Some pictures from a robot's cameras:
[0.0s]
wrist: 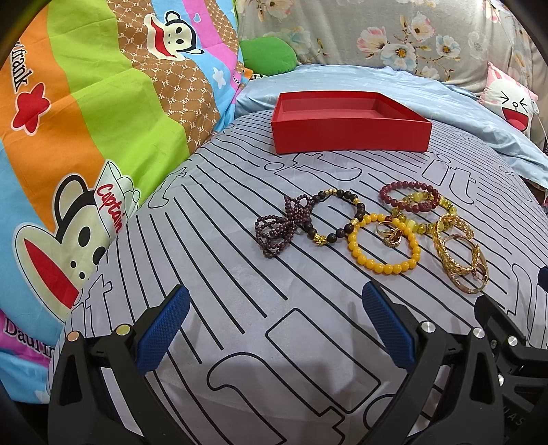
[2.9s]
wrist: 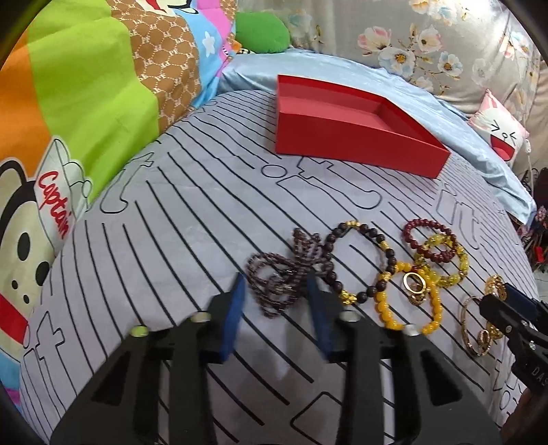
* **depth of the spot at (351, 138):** 8 in.
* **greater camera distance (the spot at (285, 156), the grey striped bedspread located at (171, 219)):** The spot at (285, 156).
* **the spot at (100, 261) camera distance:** 5 in.
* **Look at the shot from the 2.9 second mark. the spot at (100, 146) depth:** 6 in.
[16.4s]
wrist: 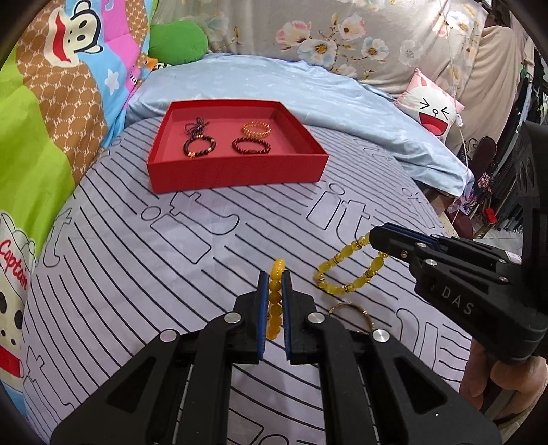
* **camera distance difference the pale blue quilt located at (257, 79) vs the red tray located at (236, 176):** 13 in.
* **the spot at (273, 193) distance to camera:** 11 in.
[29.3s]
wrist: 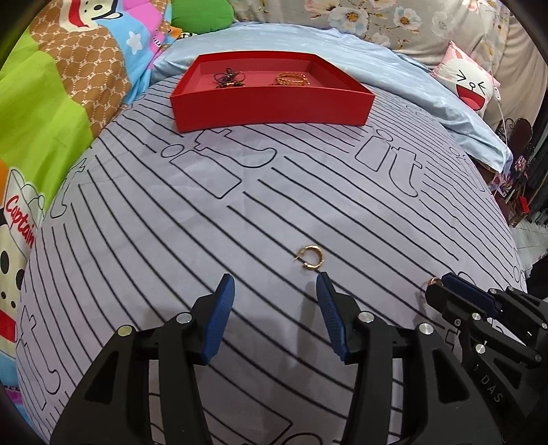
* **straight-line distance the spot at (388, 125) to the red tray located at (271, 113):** 7 in.
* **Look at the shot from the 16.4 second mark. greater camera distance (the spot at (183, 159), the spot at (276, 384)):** The spot at (183, 159).
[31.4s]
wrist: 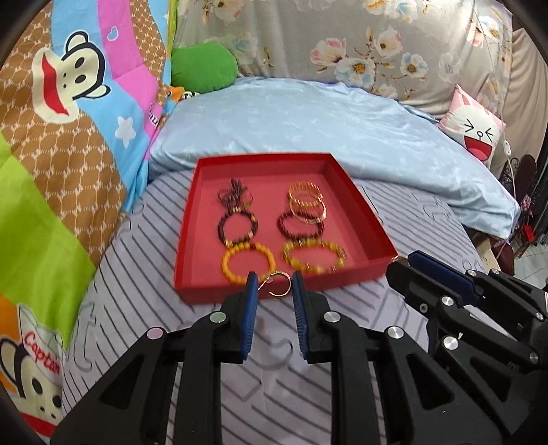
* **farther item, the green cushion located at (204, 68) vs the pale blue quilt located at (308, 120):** The green cushion.
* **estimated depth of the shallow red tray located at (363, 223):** 11 in.
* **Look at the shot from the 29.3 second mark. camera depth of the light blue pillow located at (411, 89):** 14 in.
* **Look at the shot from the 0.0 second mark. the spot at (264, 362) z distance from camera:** 4 in.
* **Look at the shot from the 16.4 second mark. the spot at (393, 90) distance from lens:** 38 in.
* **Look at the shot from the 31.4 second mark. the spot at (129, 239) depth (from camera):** 10 in.
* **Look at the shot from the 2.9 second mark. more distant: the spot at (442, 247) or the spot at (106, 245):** The spot at (442, 247).
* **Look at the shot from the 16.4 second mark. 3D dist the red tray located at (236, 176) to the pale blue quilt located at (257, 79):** 21 in.
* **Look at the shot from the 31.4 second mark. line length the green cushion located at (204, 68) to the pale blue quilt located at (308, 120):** 23 in.
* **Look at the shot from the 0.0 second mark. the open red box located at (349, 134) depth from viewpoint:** 10 in.
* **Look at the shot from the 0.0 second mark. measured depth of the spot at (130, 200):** 10 in.
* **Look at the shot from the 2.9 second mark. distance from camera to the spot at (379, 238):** 6 in.
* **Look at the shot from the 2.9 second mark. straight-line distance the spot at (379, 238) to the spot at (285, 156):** 5 in.
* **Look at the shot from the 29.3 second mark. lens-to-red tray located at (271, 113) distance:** 9 in.
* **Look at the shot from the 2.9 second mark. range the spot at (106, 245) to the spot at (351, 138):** 10 in.
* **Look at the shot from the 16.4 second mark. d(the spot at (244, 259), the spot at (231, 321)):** 5 in.
